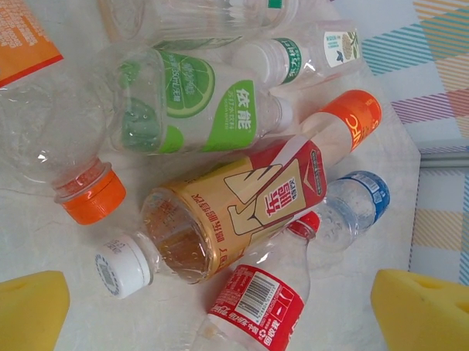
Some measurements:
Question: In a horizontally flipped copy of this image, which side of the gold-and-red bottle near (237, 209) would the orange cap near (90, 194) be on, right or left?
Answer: Right

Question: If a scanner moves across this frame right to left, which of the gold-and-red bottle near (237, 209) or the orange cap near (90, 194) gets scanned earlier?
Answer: The gold-and-red bottle

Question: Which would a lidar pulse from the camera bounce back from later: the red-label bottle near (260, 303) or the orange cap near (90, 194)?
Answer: The red-label bottle

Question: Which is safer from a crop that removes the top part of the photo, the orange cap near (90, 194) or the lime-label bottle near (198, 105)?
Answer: The orange cap

